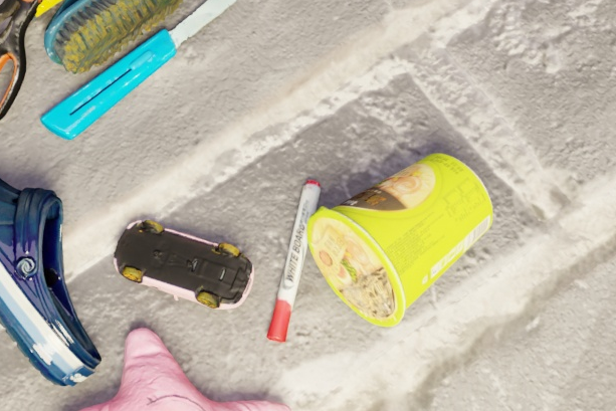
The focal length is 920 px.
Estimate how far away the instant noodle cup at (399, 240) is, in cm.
75.9
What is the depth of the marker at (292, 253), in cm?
79.2
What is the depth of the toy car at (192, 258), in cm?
78.2
